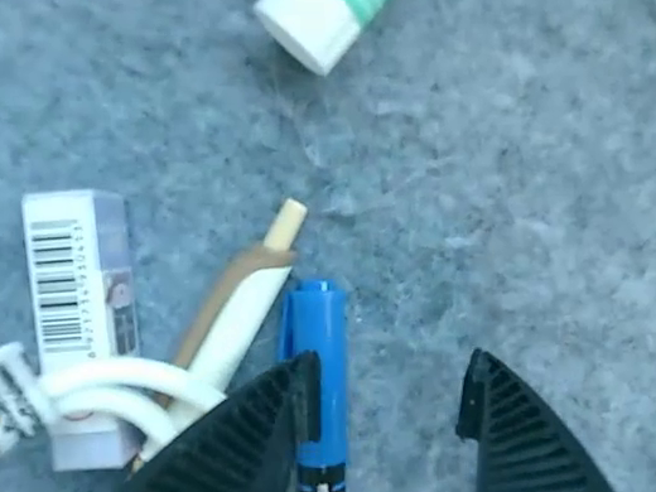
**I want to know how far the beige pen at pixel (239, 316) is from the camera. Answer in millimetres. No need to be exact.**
128

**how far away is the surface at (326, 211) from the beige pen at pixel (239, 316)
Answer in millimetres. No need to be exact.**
31

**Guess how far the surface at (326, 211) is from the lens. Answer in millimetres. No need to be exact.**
134

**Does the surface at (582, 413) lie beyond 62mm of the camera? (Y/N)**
Y

